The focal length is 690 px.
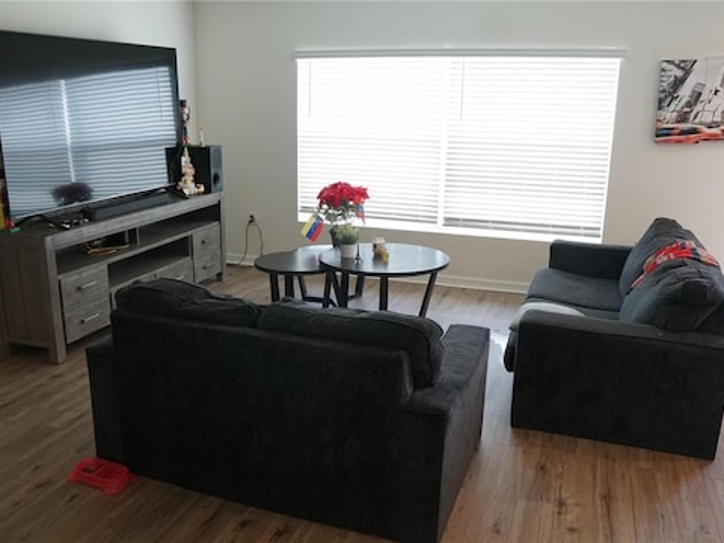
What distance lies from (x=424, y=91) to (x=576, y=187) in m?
1.42

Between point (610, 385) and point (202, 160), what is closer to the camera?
point (610, 385)

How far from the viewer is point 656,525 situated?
2.62 meters

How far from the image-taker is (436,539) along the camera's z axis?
94.5 inches

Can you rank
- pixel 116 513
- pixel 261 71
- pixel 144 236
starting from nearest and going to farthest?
pixel 116 513 → pixel 144 236 → pixel 261 71

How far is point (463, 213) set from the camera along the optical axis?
5.76 m

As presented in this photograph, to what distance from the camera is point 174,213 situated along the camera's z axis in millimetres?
4993

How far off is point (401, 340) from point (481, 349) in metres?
0.66

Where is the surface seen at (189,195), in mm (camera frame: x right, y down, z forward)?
(-1340, -591, 5303)

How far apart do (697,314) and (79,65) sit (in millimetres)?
3701

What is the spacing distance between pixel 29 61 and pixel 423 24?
293 centimetres

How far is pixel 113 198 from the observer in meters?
4.63

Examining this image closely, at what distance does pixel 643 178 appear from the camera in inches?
204

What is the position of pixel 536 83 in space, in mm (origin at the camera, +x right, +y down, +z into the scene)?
(1319, -1425, 5309)

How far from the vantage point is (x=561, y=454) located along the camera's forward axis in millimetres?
3109

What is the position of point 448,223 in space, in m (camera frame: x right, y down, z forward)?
(0.72, -0.40, 5.82)

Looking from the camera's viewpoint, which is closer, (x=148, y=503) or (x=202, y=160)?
(x=148, y=503)

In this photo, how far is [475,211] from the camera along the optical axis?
5725 millimetres

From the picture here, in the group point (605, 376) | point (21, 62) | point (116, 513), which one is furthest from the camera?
point (21, 62)

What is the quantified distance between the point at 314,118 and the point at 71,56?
226 centimetres

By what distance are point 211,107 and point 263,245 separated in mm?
1308

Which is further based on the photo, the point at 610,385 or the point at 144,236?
the point at 144,236

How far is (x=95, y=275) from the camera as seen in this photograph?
416 cm
